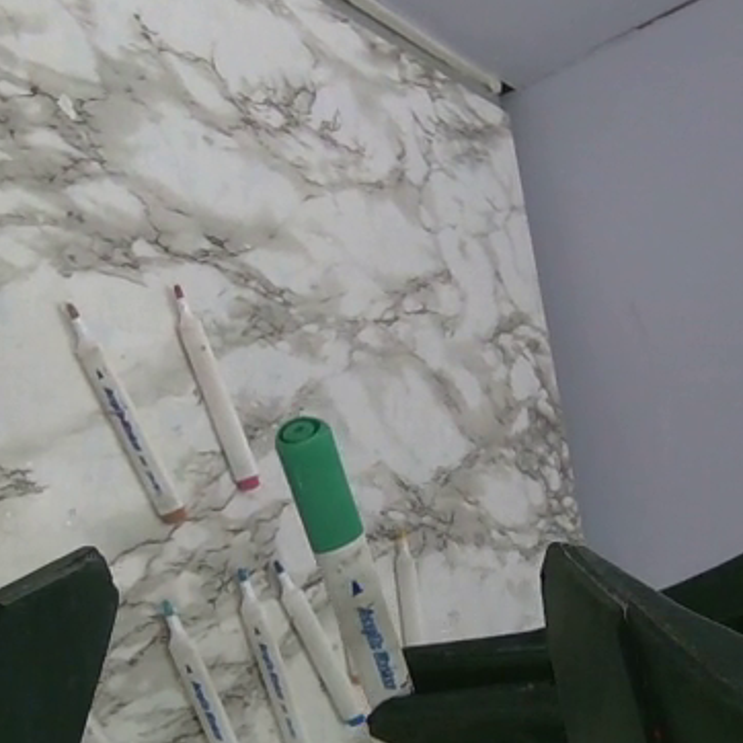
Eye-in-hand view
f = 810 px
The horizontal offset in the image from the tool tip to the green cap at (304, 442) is 0.005m left.
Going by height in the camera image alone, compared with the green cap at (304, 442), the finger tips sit lower.
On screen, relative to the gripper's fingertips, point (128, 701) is lower.
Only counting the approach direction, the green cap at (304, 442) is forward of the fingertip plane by 0.029m.
